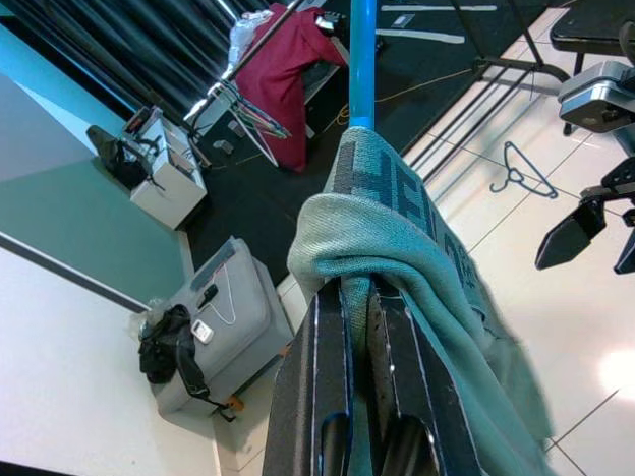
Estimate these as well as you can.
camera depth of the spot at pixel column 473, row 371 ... 4.6 in
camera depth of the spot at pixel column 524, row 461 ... 4.5 in
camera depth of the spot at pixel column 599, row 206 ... 12.1 in
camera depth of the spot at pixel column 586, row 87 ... 11.0 in
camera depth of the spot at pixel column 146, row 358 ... 50.0 in
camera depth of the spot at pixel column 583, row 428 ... 34.6 in
